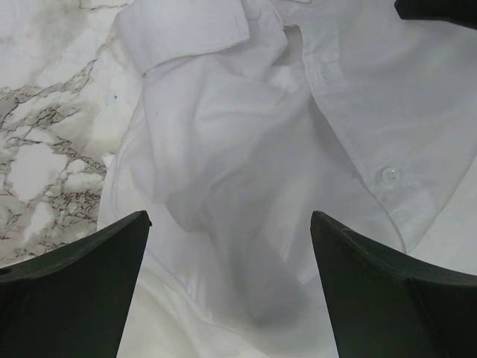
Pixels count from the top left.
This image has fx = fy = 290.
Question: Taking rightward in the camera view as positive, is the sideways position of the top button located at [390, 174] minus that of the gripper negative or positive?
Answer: Positive

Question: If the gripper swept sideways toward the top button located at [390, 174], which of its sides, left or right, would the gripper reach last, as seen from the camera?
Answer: Right

